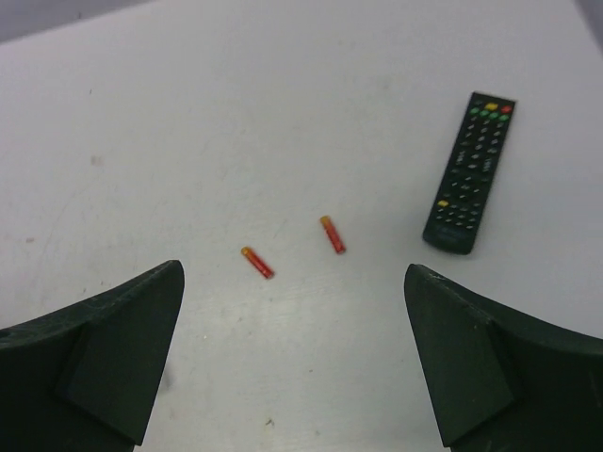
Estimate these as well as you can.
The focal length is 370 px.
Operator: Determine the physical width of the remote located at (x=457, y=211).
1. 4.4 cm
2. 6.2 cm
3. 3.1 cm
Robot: 1.
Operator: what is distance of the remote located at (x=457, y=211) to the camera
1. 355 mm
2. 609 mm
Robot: 1.
